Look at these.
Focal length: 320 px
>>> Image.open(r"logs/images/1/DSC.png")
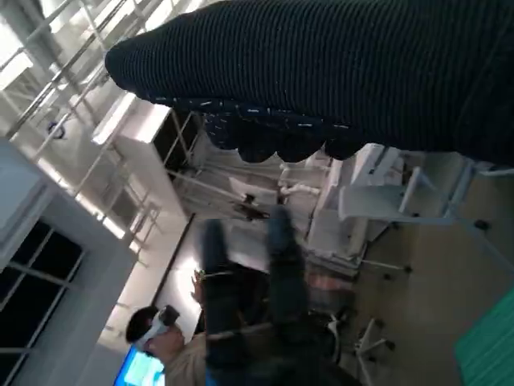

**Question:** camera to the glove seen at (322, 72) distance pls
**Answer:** Approximately 70 mm.

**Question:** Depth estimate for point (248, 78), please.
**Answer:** It's roughly 77 mm from the lens.

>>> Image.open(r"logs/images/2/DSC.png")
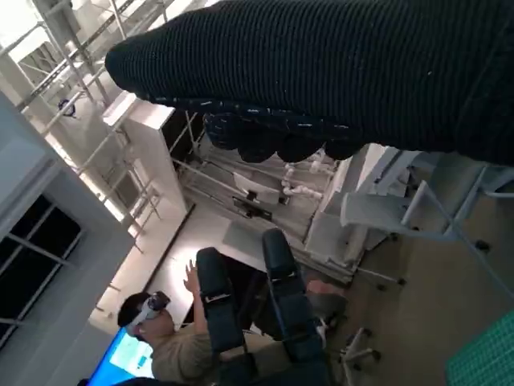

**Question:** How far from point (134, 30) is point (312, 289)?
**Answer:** Just about 3671 mm.

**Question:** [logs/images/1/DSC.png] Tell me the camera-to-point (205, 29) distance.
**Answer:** 78 mm or so.

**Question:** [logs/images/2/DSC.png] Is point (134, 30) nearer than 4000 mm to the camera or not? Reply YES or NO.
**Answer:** YES.

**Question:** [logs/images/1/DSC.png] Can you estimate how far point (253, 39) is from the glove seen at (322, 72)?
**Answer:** 18 mm or so.

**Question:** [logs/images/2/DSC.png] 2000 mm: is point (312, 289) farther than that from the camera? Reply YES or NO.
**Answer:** YES.

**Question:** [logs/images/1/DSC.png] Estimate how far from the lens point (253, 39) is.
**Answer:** It's 73 mm away.

